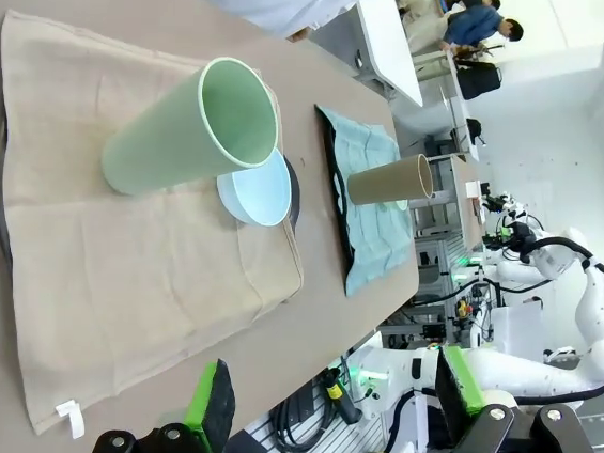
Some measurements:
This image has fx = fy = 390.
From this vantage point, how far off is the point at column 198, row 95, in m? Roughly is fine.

Estimated at 0.24 m.

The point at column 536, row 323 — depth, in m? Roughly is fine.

I'd estimate 2.23 m.

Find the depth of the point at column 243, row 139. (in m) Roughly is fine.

The point at column 243, row 139 sits about 0.33 m away.

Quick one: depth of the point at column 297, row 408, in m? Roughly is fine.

Estimated at 0.76 m.

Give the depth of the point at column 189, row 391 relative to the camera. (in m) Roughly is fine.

The camera is 0.40 m from the point at column 189, row 391.

